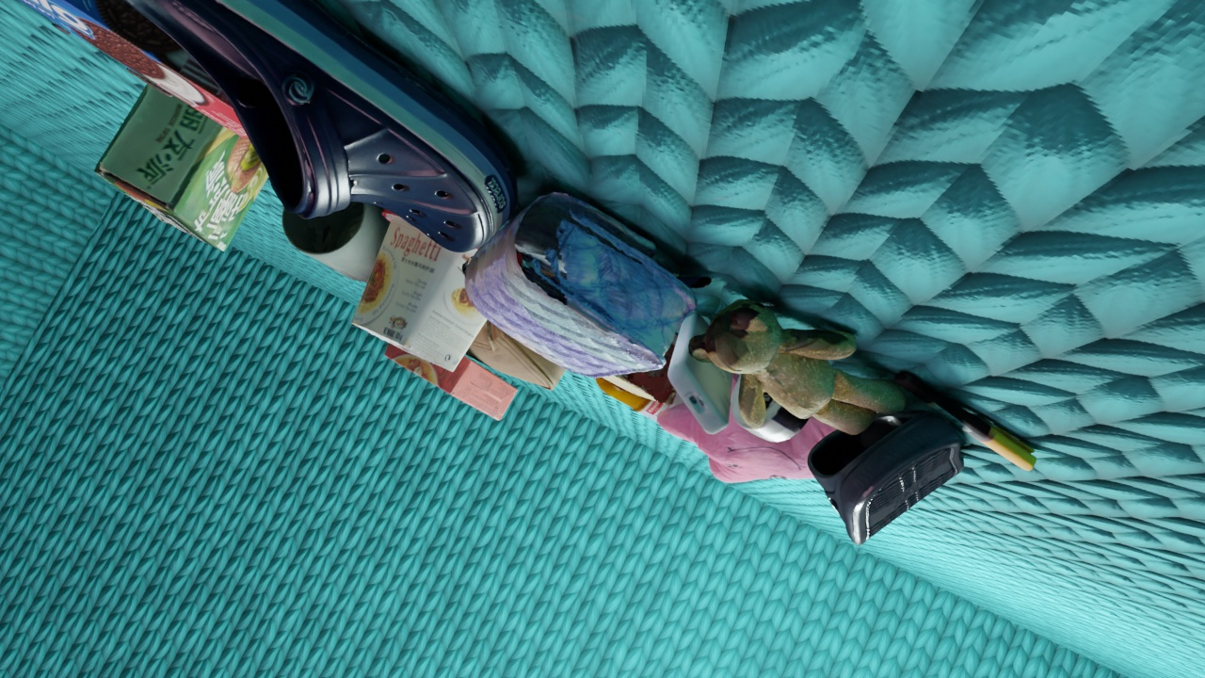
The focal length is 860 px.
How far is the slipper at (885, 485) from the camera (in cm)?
67.6
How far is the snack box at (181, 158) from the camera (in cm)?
73.8
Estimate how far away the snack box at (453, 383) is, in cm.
95.0
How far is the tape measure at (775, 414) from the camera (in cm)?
68.3
